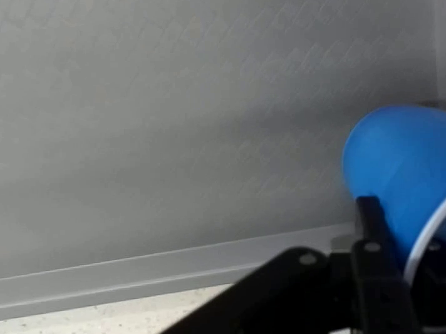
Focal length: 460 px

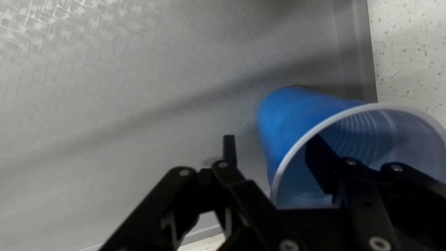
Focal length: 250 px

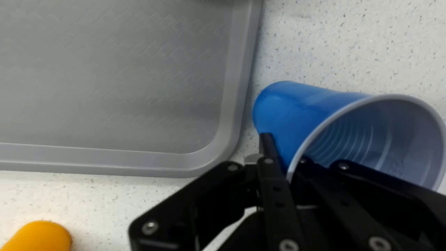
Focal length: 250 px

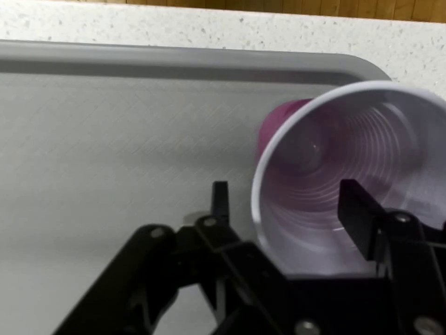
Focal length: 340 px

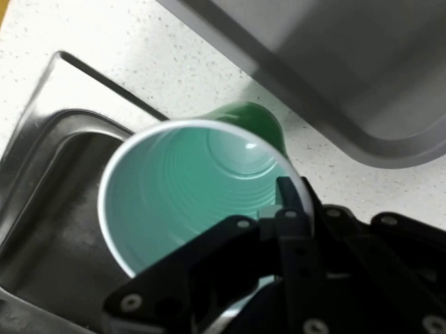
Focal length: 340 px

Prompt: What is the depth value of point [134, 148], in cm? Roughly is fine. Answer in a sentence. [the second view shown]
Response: It's about 23 centimetres away.

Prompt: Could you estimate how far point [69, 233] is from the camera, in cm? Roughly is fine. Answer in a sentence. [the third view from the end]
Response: The depth is 30 centimetres.

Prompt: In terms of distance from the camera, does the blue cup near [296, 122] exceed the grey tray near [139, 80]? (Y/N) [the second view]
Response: N

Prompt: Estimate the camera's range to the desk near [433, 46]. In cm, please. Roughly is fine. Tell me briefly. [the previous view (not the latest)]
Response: Roughly 24 centimetres.

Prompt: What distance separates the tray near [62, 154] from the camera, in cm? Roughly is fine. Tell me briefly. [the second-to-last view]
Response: 24 centimetres from the camera.

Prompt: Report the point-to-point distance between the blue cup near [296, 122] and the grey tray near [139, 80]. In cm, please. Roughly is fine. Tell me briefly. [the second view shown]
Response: Roughly 14 centimetres in a straight line.

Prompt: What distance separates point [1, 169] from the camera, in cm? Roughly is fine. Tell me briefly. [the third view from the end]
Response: Looks like 24 centimetres.

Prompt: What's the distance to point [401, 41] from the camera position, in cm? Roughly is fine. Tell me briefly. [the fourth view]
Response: 24 centimetres.

